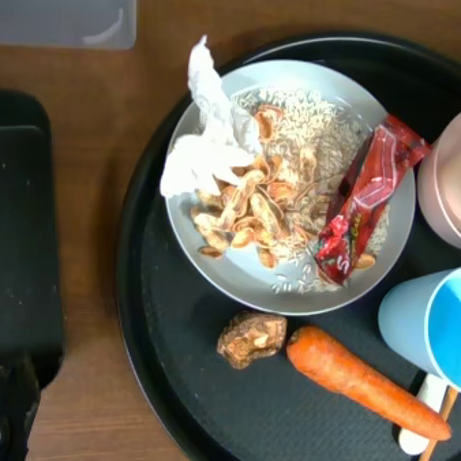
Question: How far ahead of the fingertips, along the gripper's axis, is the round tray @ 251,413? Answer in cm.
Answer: 14.7 centimeters.

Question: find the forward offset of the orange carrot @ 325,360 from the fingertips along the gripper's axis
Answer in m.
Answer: 0.150 meters.

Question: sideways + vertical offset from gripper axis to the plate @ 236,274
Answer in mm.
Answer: Left: 13 millimeters and down: 105 millimeters.

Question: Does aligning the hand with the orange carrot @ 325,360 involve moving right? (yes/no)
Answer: Yes.

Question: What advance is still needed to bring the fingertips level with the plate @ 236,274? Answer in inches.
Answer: 7.7 inches.

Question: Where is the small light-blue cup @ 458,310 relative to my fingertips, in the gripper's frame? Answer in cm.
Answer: Right: 14.5 centimeters, down: 12.5 centimeters and forward: 18.0 centimeters.

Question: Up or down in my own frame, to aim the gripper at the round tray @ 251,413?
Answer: Down.

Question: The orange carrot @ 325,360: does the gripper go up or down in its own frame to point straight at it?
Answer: Down.

